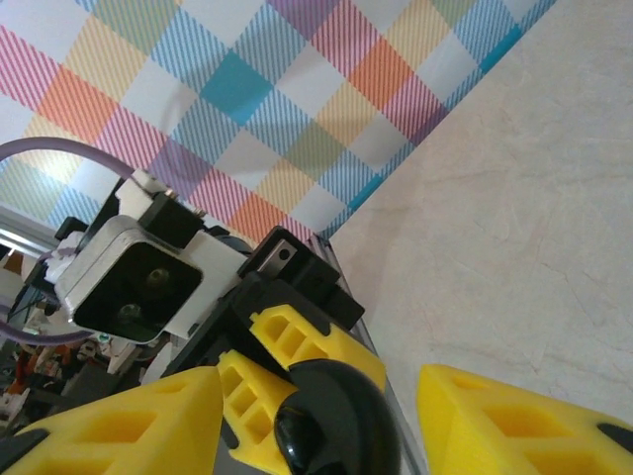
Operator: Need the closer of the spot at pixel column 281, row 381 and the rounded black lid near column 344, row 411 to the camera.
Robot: The rounded black lid near column 344, row 411
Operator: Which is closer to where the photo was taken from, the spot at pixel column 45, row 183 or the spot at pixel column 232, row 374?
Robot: The spot at pixel column 232, row 374
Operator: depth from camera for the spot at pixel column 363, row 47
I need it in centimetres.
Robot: 63.7 cm
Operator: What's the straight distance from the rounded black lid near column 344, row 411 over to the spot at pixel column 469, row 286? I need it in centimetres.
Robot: 41.1 cm
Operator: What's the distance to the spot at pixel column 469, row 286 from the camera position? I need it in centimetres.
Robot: 47.0 cm
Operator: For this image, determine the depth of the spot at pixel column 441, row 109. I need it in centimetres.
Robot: 72.6 cm
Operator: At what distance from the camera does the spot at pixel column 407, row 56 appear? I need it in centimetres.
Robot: 66.0 cm
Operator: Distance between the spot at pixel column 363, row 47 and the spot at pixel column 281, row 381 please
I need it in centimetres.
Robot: 61.3 cm
